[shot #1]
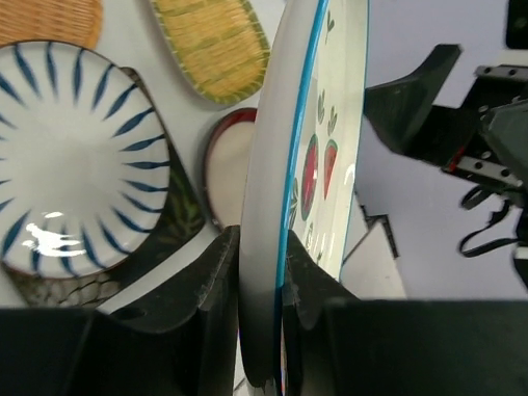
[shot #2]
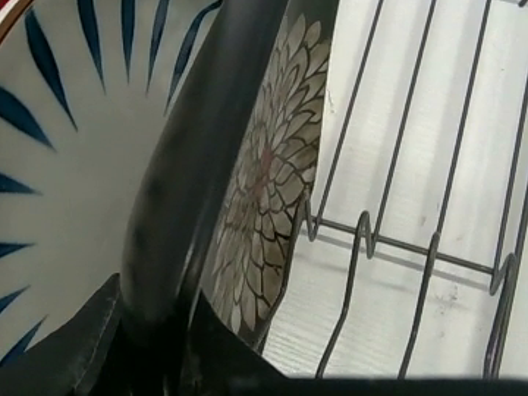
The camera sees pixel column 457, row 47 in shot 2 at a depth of 382 millimetres.
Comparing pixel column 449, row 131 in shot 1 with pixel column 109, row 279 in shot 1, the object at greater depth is pixel column 109, row 279 in shot 1.
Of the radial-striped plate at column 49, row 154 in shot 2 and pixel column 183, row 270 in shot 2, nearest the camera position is pixel column 183, row 270 in shot 2.
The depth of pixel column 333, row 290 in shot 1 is 87 millimetres.
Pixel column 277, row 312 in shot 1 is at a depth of 99 millimetres.
